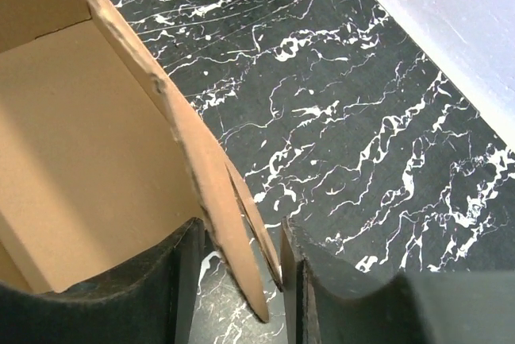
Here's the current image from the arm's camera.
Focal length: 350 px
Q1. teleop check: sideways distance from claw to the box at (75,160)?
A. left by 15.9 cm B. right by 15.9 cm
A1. A

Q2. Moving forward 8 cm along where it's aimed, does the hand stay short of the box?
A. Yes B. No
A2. A

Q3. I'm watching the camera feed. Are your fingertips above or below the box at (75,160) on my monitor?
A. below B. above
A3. A

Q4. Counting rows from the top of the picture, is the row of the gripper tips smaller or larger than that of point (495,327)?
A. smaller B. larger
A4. A

